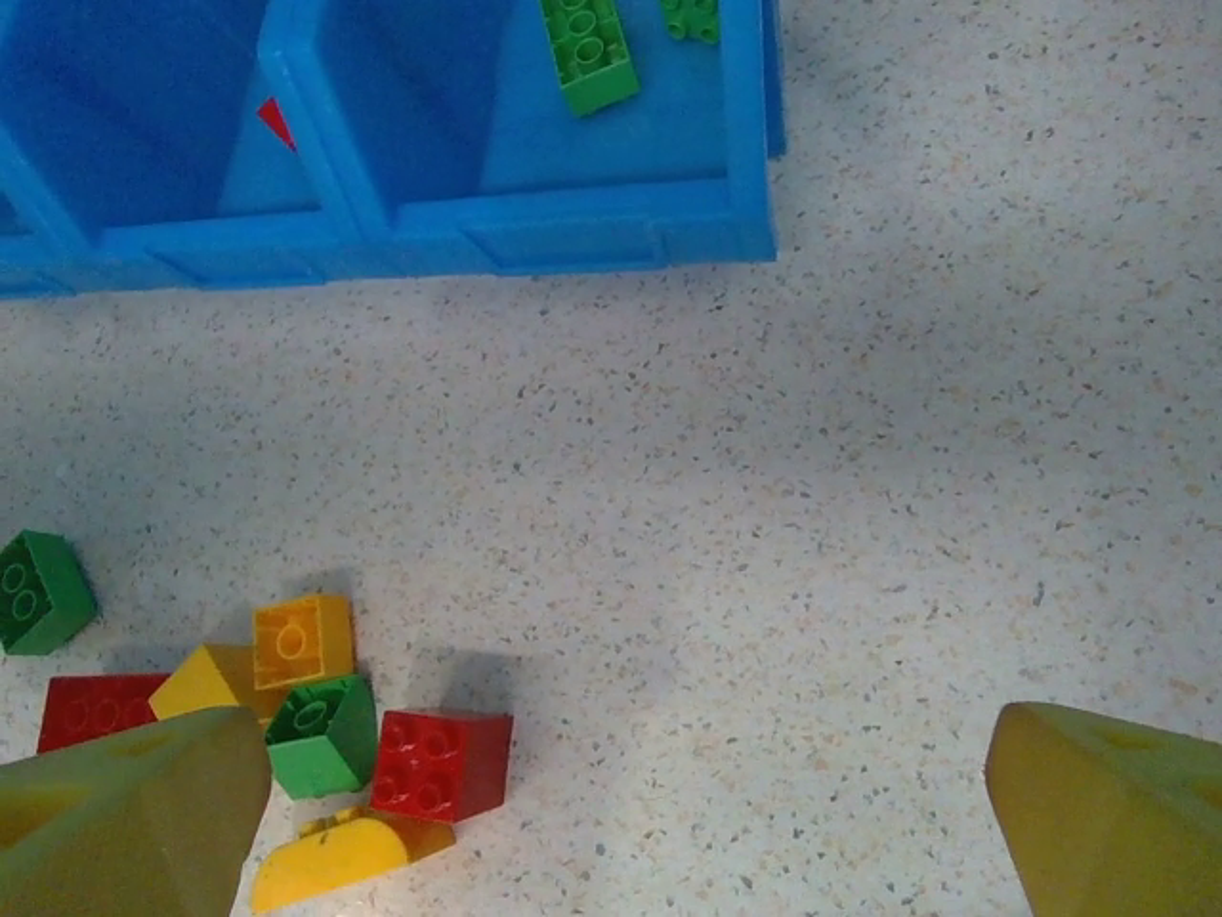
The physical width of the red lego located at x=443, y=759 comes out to 4.5 centimetres.
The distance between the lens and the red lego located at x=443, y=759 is 24.1 centimetres.
